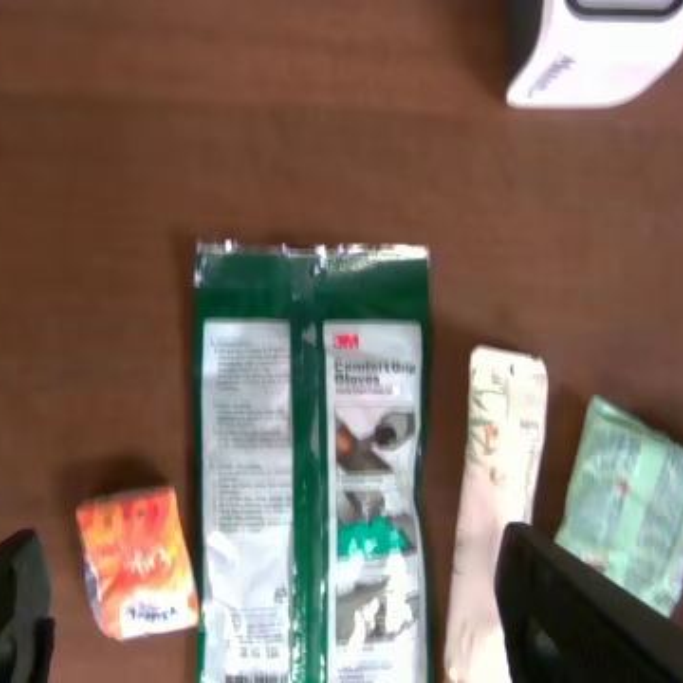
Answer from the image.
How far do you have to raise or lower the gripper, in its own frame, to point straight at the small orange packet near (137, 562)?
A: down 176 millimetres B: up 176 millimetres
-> A
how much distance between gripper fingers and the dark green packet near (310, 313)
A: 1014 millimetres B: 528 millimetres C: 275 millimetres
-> C
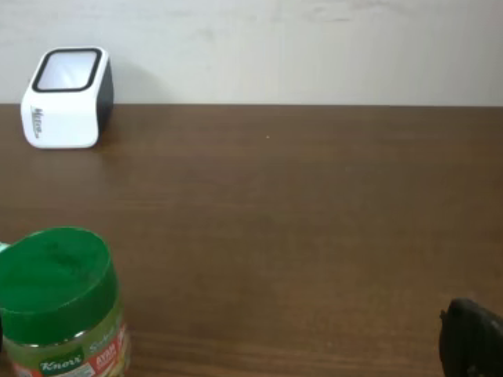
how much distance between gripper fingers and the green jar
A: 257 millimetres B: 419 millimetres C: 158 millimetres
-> C
